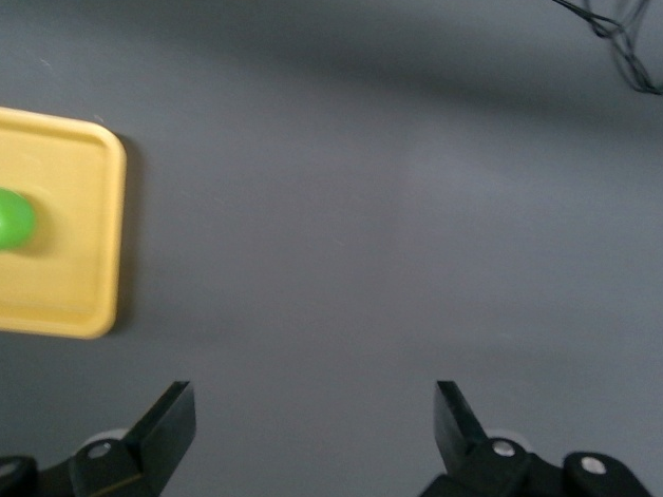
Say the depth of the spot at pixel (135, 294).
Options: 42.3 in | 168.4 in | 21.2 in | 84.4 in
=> 21.2 in
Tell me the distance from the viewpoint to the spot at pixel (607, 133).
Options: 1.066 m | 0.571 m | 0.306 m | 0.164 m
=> 0.571 m
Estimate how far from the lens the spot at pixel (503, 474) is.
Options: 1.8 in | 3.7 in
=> 3.7 in
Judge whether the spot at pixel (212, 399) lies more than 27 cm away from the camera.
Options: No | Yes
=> Yes
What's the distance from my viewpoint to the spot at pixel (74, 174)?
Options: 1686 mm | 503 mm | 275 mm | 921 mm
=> 503 mm
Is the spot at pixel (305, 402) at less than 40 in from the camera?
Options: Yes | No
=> Yes
